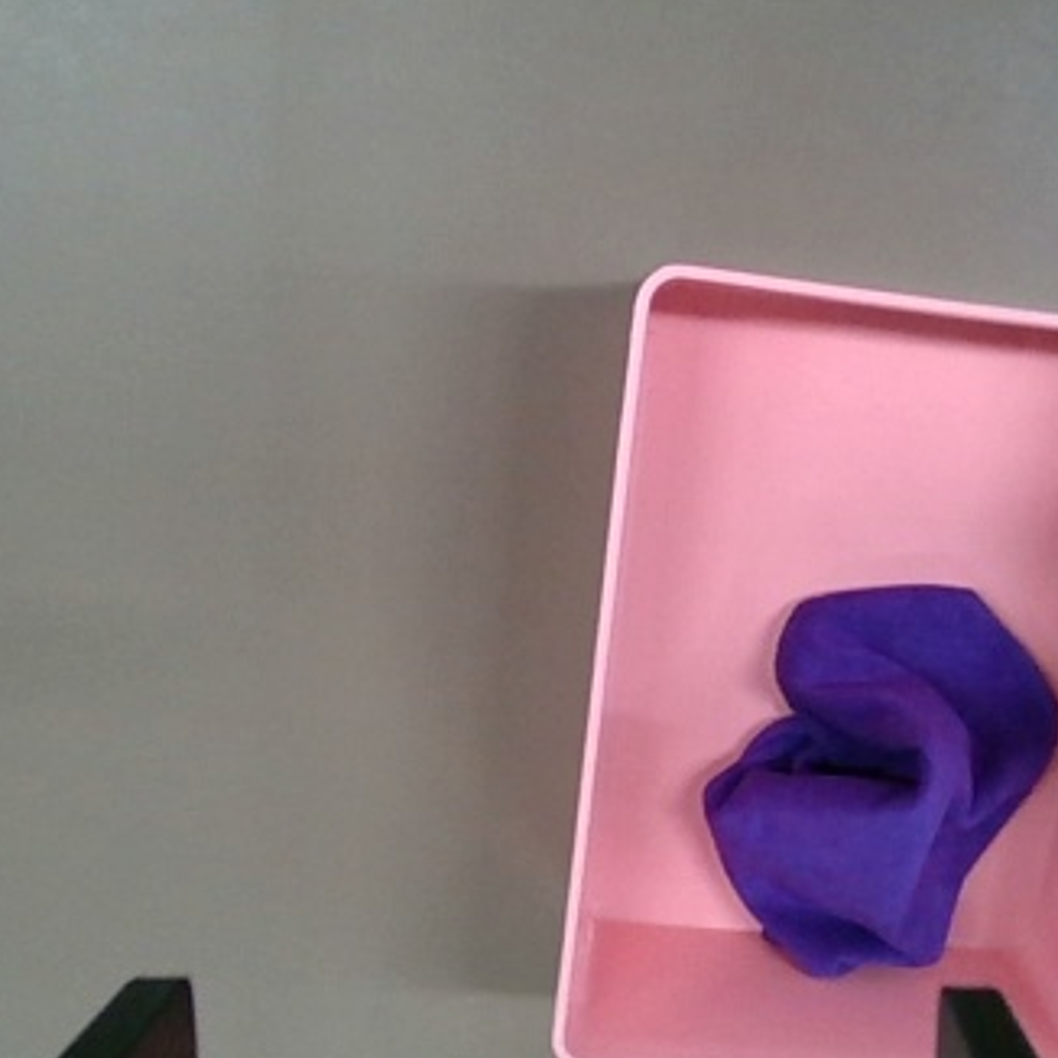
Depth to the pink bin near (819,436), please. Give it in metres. About 0.548 metres from the camera.
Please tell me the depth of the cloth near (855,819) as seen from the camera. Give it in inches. Its depth is about 21.1 inches.
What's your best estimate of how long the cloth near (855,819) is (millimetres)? around 184 millimetres
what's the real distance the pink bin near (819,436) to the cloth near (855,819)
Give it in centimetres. Approximately 16.5 centimetres.
